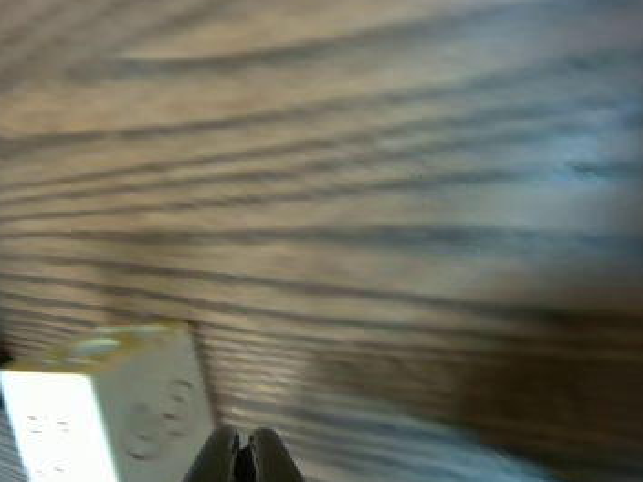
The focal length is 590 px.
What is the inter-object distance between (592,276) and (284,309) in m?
0.051

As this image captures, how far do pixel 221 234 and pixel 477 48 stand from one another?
0.184 feet

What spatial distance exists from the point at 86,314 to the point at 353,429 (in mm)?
73

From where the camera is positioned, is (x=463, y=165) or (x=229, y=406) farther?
(x=229, y=406)

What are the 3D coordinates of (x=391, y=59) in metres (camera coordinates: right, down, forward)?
(0.010, -0.027, 0.091)

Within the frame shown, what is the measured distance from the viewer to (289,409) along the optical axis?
115mm

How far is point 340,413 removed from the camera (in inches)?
4.31

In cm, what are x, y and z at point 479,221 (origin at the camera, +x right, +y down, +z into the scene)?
(2.3, -0.3, 9.0)

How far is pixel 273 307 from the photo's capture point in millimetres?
112

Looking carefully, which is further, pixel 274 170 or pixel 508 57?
pixel 274 170

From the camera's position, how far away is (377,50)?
0.299 ft

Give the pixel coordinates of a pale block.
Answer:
[110, 439]

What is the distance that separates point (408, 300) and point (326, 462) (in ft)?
0.126

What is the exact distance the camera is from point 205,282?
0.389 ft

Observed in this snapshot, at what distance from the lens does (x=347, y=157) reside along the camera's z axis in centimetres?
9.8

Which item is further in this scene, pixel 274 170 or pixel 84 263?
pixel 84 263

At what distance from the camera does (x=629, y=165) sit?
0.261 feet

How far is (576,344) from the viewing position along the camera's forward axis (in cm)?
8.7
